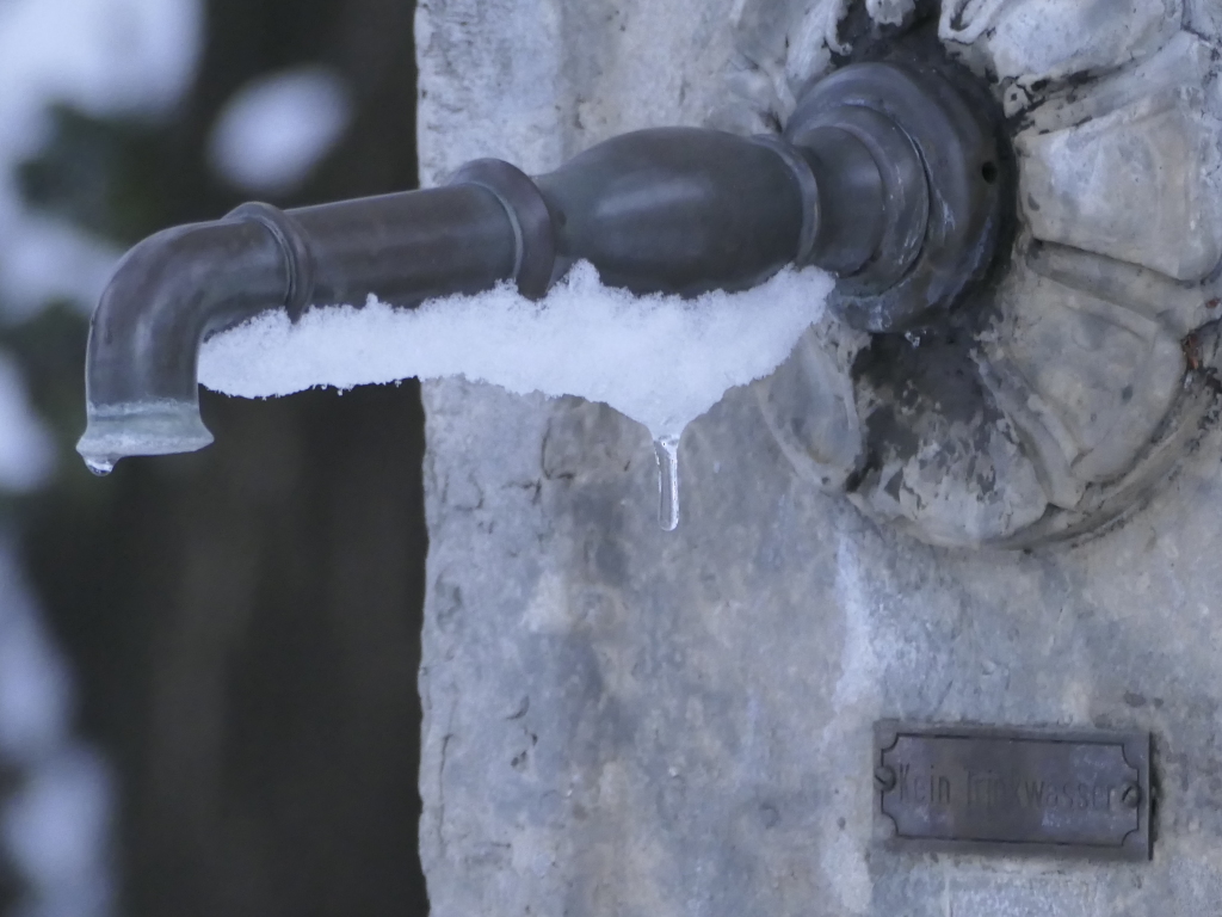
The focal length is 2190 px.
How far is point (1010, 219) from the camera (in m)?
0.714
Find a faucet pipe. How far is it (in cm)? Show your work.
Position in the image: (517, 241)
Endpoints: (90, 339), (969, 118)
Span in pixels = √((969 − 90)² + (339 − 118)²) = 906 px
Actual span ≈ 26.8 cm
Depth = focal length × actual span ÷ span in pixels = 2190 × 26.8 ÷ 906 = 64.8 cm
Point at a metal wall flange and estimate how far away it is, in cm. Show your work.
Position in the image: (914, 186)
Endpoints: (893, 61), (931, 315)
Span in pixels = √((931 − 893)² + (315 − 61)²) = 257 px
Actual span ≈ 8.3 cm
Depth = focal length × actual span ÷ span in pixels = 2190 × 8.3 ÷ 257 = 70.7 cm
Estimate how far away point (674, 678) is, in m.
0.869
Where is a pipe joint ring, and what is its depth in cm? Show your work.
Position in the image: (520, 220)
Endpoints: (489, 159), (550, 285)
Span in pixels = √((550 − 489)² + (285 − 159)²) = 140 px
Actual span ≈ 4.1 cm
Depth = focal length × actual span ÷ span in pixels = 2190 × 4.1 ÷ 140 = 64.1 cm
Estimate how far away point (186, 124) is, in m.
0.921
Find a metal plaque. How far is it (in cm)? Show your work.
Position in the image: (1014, 791)
Endpoints: (872, 777), (1149, 800)
Span in pixels = √((1149 − 872)² + (800 − 777)²) = 278 px
Actual span ≈ 9.5 cm
Depth = focal length × actual span ÷ span in pixels = 2190 × 9.5 ÷ 278 = 74.8 cm
